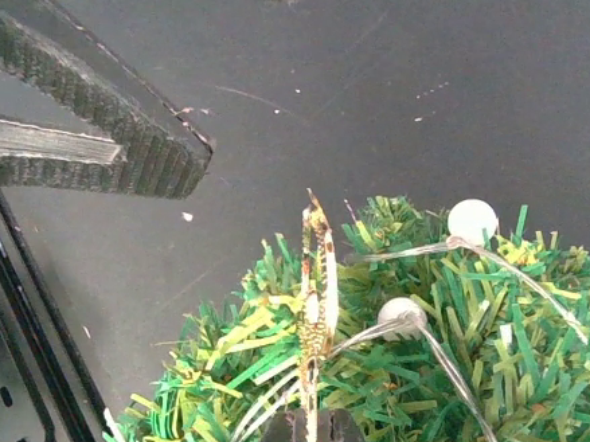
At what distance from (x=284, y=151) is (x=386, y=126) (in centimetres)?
8.5

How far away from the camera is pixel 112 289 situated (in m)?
0.400

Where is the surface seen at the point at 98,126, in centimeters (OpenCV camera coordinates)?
(-3.4, -1.6, 9.1)

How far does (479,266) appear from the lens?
0.149 metres

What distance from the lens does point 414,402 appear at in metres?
0.130

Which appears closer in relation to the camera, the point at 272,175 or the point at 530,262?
the point at 530,262

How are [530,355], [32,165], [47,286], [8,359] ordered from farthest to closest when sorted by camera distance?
[47,286] > [8,359] > [530,355] > [32,165]

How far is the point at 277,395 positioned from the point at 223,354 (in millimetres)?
20

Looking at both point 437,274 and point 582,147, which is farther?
point 582,147

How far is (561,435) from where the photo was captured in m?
0.118

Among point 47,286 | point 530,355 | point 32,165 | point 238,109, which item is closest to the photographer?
point 32,165

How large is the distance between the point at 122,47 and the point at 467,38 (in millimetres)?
297

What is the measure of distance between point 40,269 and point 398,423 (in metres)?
0.361

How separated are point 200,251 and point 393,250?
0.851 feet

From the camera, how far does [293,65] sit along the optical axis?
1.490ft

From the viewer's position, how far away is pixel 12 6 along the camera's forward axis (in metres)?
0.077

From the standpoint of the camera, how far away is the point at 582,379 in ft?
0.368

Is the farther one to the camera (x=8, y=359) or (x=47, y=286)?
(x=47, y=286)

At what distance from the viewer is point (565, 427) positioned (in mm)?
119

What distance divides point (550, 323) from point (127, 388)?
12.87 inches

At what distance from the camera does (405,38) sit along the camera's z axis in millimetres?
458

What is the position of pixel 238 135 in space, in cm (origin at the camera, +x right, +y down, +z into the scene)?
(-4.6, -7.0, 43.6)

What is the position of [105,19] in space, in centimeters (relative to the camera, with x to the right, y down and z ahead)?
(-16.8, -17.9, 47.7)
